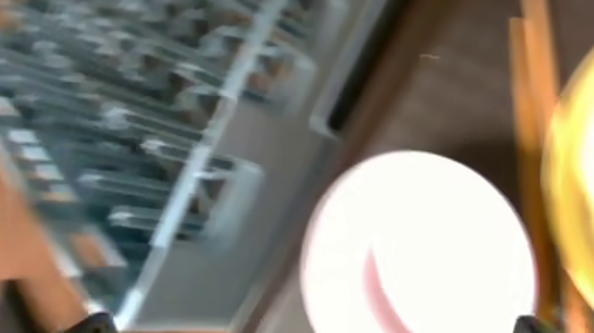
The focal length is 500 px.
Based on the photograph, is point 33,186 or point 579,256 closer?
point 579,256

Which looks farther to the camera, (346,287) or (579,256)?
(346,287)

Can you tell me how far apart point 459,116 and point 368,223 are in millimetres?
82

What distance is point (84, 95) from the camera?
0.54 metres

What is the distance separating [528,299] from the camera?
0.21 metres

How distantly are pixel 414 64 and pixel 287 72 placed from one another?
0.08m

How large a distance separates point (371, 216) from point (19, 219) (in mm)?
523

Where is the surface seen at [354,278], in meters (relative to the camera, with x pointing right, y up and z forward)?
(0.034, -0.065, 0.293)

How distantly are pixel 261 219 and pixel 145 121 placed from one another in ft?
0.67

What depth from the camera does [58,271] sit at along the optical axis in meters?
0.55

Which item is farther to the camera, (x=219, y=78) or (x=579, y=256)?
(x=219, y=78)

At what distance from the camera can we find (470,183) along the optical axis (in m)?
0.24

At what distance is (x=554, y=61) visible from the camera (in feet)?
0.85

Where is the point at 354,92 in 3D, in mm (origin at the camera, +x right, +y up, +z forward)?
(37, 48, 325)

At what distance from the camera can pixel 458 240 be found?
272mm

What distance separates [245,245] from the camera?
328 millimetres

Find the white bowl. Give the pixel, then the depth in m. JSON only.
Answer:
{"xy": [421, 278], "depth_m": 0.282}

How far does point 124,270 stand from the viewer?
1.202ft
